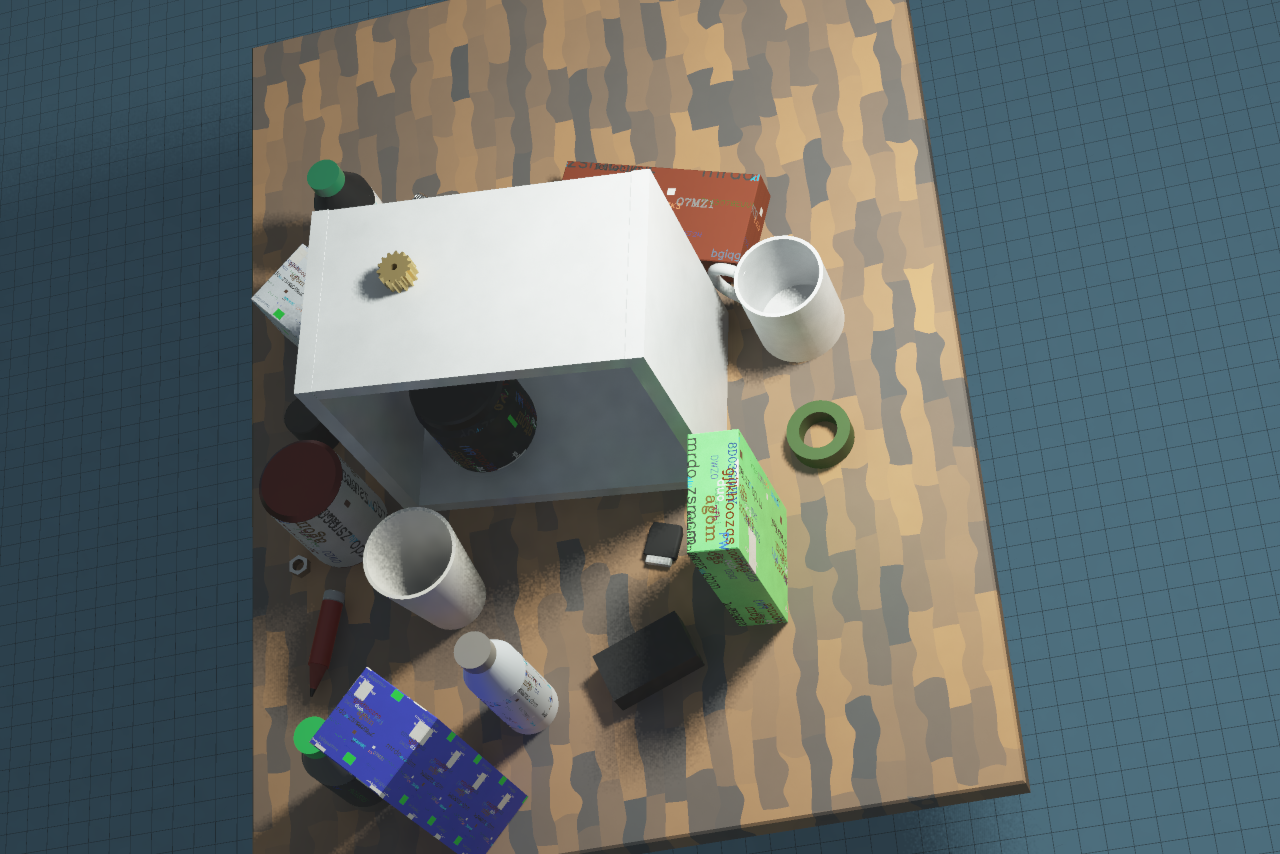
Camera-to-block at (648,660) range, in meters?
1.88 m.
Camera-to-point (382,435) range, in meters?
1.95 m.
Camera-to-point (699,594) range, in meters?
1.92 m.
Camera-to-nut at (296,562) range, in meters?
2.04 m.
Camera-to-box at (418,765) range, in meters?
1.72 m.
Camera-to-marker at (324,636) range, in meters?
1.98 m.
